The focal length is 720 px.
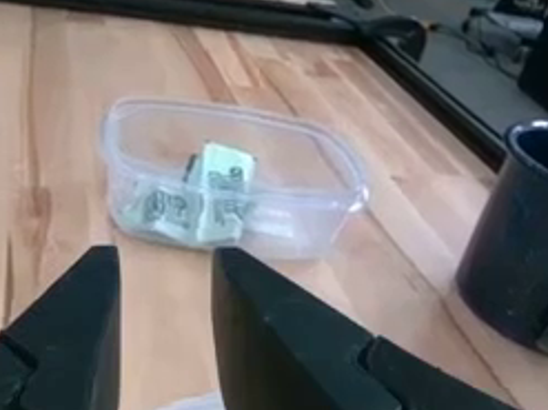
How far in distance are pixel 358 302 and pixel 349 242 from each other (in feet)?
0.187

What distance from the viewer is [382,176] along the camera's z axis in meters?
0.535

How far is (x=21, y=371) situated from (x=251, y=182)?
0.338 m

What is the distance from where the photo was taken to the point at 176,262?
37.6cm

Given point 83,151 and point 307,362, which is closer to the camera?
point 307,362

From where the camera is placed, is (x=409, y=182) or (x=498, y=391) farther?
(x=409, y=182)

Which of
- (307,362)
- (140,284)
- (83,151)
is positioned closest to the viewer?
(307,362)

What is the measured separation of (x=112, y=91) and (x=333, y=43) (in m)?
0.326

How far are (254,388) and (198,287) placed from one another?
27.5 centimetres

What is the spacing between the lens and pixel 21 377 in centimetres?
6.4

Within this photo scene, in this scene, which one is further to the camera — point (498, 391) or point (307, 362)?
point (498, 391)

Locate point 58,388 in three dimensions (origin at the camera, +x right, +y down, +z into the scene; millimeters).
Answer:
(-19, 16, 63)

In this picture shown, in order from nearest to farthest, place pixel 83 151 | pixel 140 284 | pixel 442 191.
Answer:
pixel 140 284 → pixel 83 151 → pixel 442 191

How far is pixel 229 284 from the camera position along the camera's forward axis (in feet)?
0.319

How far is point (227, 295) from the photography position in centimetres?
9.9

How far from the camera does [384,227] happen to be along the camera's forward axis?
470mm

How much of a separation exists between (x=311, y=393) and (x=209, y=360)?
10.01 inches

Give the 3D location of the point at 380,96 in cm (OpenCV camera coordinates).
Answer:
(9.1, -9.9, 68.4)

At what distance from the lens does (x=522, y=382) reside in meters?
0.374

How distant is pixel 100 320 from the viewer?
78 millimetres

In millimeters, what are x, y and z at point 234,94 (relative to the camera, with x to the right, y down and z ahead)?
(-34, -92, 602)

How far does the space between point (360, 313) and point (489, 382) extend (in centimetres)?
6.4

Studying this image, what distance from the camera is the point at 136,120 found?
1.498 ft
